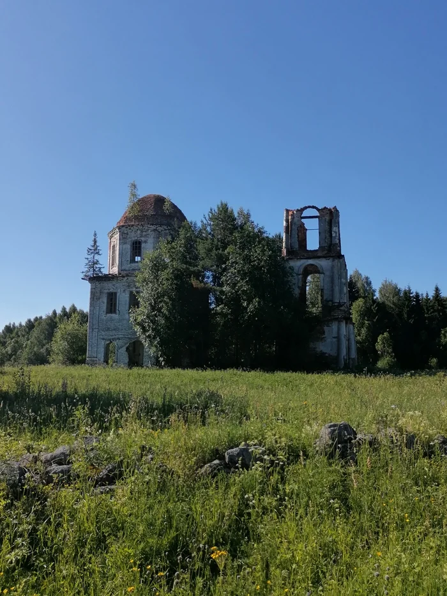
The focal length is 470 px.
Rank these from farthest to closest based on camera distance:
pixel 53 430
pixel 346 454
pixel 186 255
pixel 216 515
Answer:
pixel 186 255 → pixel 53 430 → pixel 346 454 → pixel 216 515

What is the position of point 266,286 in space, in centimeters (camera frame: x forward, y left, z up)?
(2678, -246, 66)

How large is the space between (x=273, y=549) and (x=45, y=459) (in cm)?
308

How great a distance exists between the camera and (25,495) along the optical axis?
513 centimetres

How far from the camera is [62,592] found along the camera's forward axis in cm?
400

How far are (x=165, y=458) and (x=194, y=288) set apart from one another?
23972mm

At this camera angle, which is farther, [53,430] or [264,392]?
[264,392]

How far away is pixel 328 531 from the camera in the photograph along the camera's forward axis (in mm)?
4672

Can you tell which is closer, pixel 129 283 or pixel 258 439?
pixel 258 439

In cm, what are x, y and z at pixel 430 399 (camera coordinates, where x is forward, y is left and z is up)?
(1071, -473, -232)

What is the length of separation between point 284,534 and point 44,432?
4779mm

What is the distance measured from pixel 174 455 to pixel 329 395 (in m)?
6.62

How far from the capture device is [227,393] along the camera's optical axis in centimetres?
1155

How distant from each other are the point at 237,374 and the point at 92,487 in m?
15.5

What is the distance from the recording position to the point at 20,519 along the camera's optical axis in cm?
475

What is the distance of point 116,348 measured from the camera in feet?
108

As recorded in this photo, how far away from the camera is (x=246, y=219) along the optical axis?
111 feet

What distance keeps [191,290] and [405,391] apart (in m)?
18.4

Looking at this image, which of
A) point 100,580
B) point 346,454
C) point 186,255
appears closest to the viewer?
point 100,580

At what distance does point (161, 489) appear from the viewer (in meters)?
5.38

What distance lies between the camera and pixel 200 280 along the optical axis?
30328 mm

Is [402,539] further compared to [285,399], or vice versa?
[285,399]

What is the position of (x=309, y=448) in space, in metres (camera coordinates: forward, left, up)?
(6.34, -1.16, -2.02)
